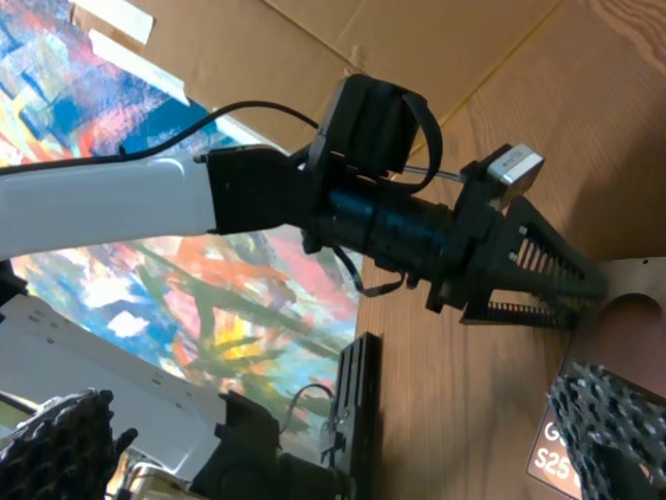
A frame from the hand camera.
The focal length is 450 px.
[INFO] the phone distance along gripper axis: 0.163 meters
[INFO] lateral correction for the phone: right
